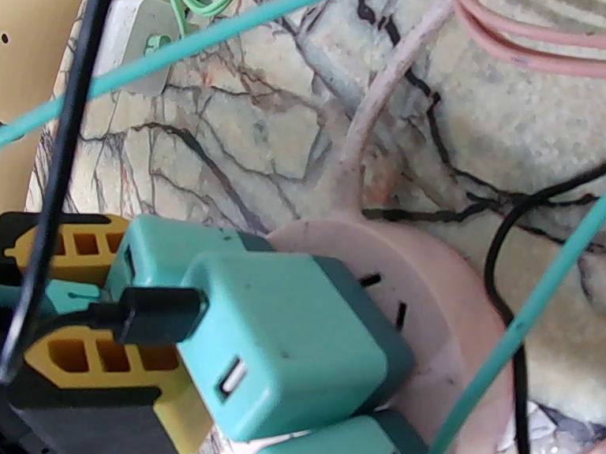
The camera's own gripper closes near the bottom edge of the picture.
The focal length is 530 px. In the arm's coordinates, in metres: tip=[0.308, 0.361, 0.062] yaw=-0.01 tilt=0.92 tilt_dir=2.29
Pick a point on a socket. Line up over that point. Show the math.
Socket: at (426, 288)
Where the gripper would land: (443, 401)
Offset right in the image: about -0.006 m
Offset up in the image: about 0.028 m
Image right, in the arm's axes = (cos(yaw), sin(yaw)) = (cos(-0.01), sin(-0.01)) = (1.000, -0.010)
Image up, in the arm's axes = (-sin(yaw), cos(yaw)) = (0.010, 1.000)
Move = offset right * image right + offset up * image up = -0.006 * (1.000, -0.010) + 0.028 * (0.010, 1.000) = (-0.006, 0.028) m
New position = tip + move = (0.308, 0.361) + (-0.006, 0.028) = (0.302, 0.389) m
Distance to move = sqrt((-0.006)^2 + 0.028^2) = 0.029 m
Lined up before moving (within 0.02 m)? 0.029 >= 0.02, so no
